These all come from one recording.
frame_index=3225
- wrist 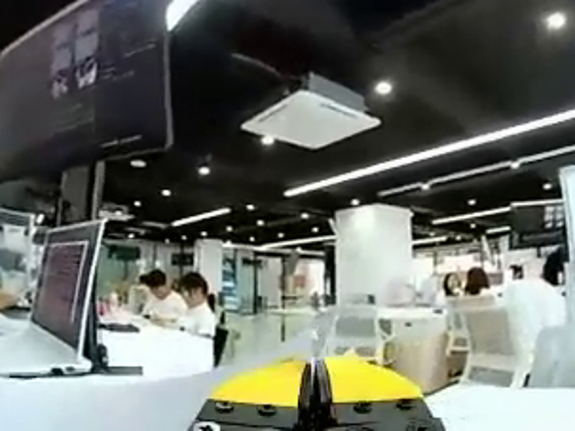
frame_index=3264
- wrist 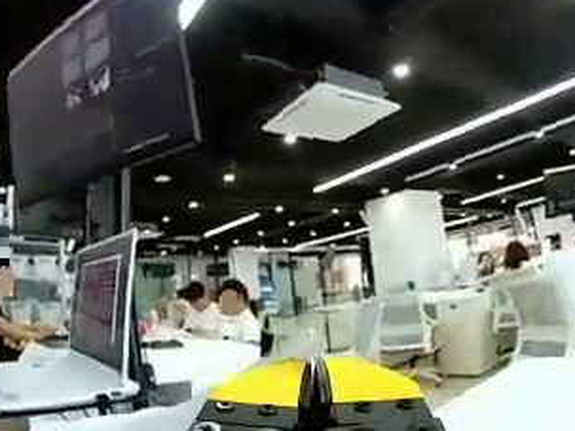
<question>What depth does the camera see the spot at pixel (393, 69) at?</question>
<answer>approx. 3.43 m</answer>
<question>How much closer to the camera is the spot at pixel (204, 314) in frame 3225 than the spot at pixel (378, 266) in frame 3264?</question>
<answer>2.25 m</answer>
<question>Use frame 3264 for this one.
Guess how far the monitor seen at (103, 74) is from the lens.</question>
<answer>approx. 0.64 m</answer>
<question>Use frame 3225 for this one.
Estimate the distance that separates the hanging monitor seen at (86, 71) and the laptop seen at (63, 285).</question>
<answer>approx. 0.41 m</answer>
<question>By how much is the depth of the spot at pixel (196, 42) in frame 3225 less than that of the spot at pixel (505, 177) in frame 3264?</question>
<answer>2.31 m</answer>
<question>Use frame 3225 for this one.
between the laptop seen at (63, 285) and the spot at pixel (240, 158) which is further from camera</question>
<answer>the spot at pixel (240, 158)</answer>
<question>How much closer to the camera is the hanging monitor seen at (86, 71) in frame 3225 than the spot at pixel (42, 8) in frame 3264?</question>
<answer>1.62 m</answer>
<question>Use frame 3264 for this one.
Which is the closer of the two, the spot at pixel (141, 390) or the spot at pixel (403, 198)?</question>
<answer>the spot at pixel (141, 390)</answer>
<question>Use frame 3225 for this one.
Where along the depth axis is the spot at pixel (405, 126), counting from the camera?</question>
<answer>approx. 4.26 m</answer>
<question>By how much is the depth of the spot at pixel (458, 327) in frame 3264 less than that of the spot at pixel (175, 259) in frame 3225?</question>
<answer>2.01 m</answer>
